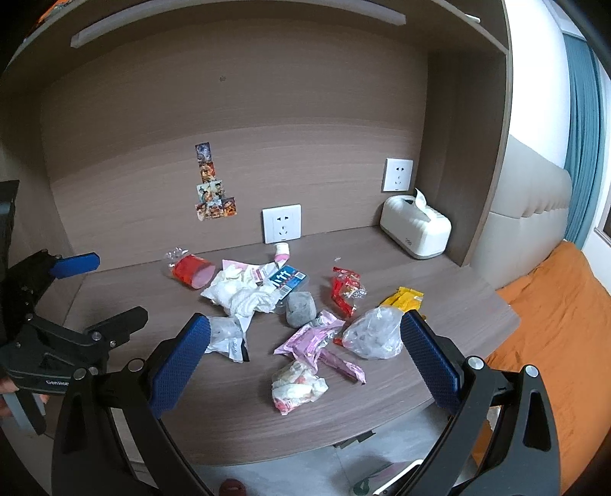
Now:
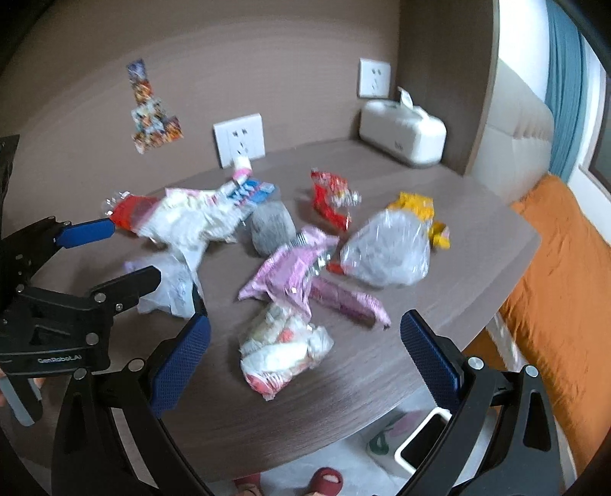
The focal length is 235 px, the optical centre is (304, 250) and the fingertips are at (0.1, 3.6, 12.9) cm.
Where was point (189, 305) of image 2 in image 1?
[239, 353]
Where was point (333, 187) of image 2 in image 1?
[347, 283]
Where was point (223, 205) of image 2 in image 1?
[268, 287]
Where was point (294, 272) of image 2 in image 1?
[311, 344]
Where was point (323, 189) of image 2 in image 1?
[340, 282]
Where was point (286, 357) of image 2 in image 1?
[299, 391]
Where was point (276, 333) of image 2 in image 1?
[295, 378]
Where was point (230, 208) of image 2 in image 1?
[273, 290]
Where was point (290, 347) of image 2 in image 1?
[302, 386]
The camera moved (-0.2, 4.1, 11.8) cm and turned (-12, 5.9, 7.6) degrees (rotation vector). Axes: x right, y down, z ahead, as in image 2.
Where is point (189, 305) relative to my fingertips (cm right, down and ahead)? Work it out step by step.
Same point in image 1: (239, 353)
Lens distortion: too large to triangulate
Depth by eye ≈ 17.9 cm
Right of the camera ≈ -9.8 cm
Down from the camera ≈ 4.6 cm
From the fingertips = (right, down, depth) − fingertips = (-9.8, 4.6, 17.9) − (0.1, 3.6, 12.9) = (-9.9, 1.0, 5.0) cm
Is that point where the fingertips would close? no
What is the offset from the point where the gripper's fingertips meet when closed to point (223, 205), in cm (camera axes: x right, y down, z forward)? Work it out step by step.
Same point in image 1: (268, 287)
Lens distortion: too large to triangulate
Depth by eye ≈ 24.3 cm
Right of the camera ≈ -8.8 cm
Down from the camera ≈ -4.9 cm
From the fingertips = (right, down, depth) − fingertips = (-8.8, -4.9, 24.3) − (0.1, 3.6, 12.9) = (-8.9, -8.5, 11.4) cm
Is that point where the fingertips would close? no
